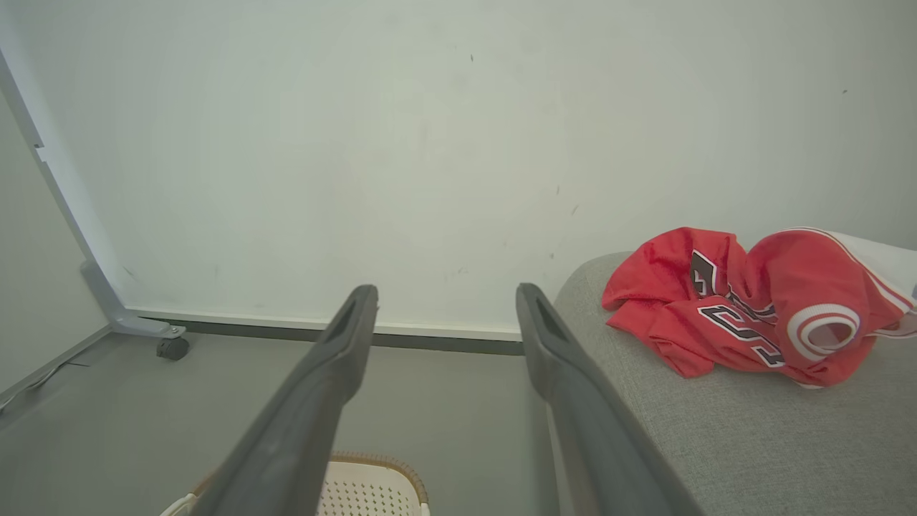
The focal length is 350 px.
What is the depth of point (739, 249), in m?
0.317
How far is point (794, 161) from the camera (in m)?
0.527
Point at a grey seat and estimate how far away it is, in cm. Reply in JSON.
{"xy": [778, 448], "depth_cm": 22.0}
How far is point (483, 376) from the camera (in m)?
0.758
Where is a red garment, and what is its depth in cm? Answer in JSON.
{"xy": [781, 309], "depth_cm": 23.2}
